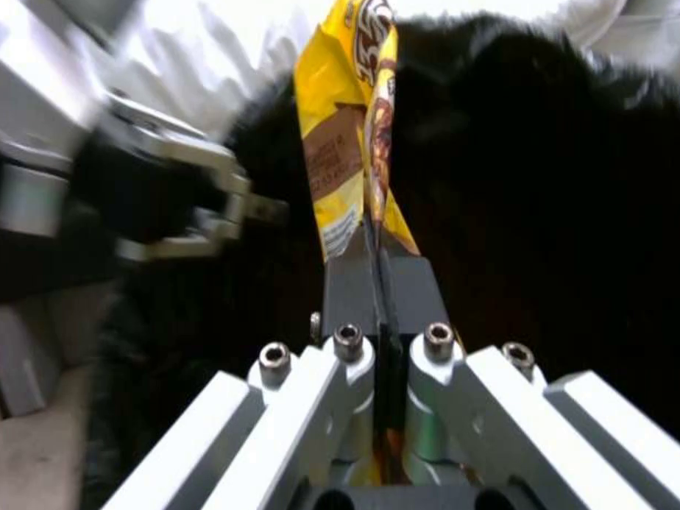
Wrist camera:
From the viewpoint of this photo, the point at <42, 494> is 51.1 cm away.
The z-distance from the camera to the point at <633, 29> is 77.7 cm.
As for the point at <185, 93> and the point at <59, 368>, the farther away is the point at <59, 368>.
